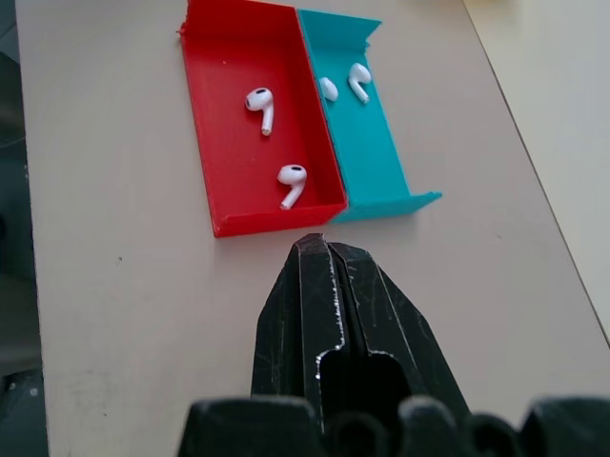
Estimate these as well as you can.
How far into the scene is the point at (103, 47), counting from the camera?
around 230mm
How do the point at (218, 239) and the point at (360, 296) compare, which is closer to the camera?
the point at (360, 296)
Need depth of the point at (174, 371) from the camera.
around 187mm
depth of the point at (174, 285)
around 201mm
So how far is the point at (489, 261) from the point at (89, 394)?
around 274mm
